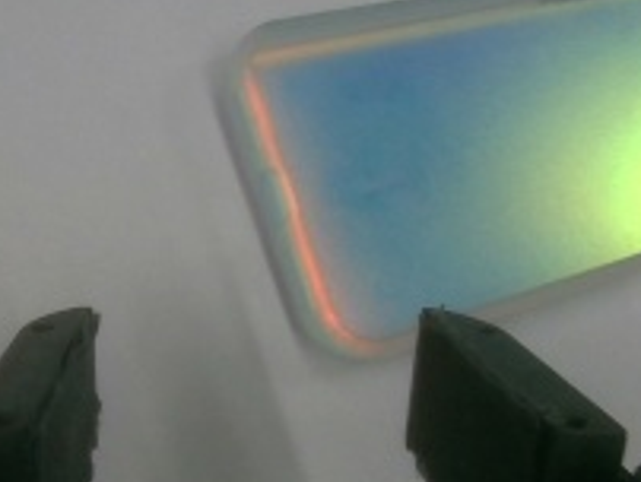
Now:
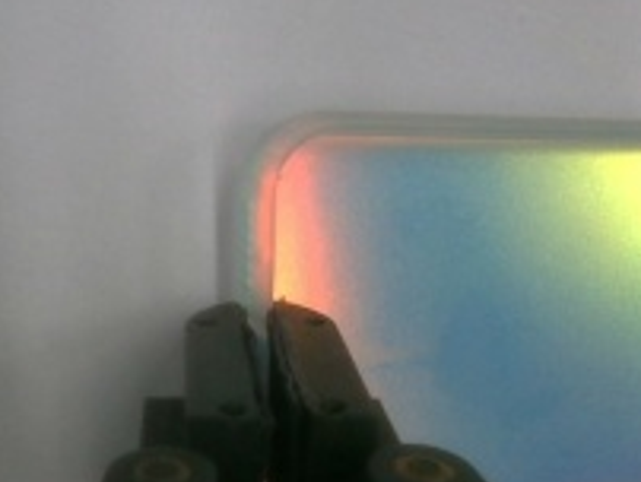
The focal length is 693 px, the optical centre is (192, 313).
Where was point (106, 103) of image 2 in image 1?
[121, 56]
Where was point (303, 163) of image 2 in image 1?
[262, 66]
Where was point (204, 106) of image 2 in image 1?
[187, 45]
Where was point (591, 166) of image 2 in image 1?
[473, 28]
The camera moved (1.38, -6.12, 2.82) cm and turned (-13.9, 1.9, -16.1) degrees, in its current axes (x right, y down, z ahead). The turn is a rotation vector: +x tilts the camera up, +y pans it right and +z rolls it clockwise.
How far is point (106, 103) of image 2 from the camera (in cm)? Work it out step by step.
Same point in image 1: (121, 56)
Lens distortion: small
Corrected for the turn = (121, 56) rotated by (13.9, -1.9, 16.1) degrees = (197, -173)
Disparity in y = -173 - 103 = -276 px
Pixels from centre = -173 - 313 = -486 px
Depth = (focal length * move down - pixels from centre * move ahead) / disparity = (693 * (-6.12) - (-486) * 2.82) / (-276) = (-4241.16 - (-1370.52)) / (-276) = -2870.64 / (-276) = 10.4 cm
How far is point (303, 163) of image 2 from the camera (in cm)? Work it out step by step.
Same point in image 1: (262, 66)
Lens distortion: small
Corrected for the turn = (262, 66) rotated by (13.9, -1.9, 16.1) degrees = (345, -110)
Disparity in y = -110 - 163 = -273 px
Pixels from centre = -110 - 313 = -423 px
Depth = (focal length * move down - pixels from centre * move ahead) / disparity = (693 * (-6.12) - (-423) * 2.82) / (-273) = (-4241.16 - (-1192.86)) / (-273) = -3048.3 / (-273) = 11.2 cm
